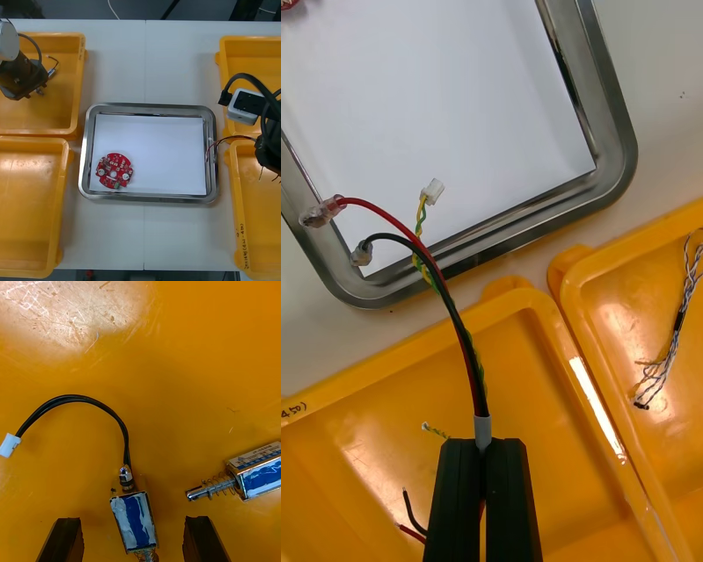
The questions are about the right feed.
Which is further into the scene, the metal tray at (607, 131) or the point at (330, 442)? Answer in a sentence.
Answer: Comparing how far the metal tray at (607, 131) and the point at (330, 442) are from the camera, the farther is the point at (330, 442).
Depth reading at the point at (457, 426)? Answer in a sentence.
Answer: Measured from the camera, the point at (457, 426) is 13.3 inches away.
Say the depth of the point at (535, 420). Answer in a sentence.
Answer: From the lens, the point at (535, 420) is about 13.4 inches away.
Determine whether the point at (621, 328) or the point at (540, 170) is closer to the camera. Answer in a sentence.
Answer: Comparing how far the point at (621, 328) and the point at (540, 170) are from the camera, the nearer is the point at (540, 170).
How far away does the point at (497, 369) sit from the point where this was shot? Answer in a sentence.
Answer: The point at (497, 369) appears at a camera distance of 12.8 inches.
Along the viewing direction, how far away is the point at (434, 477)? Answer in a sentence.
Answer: In camera coordinates, the point at (434, 477) has a depth of 13.8 inches.
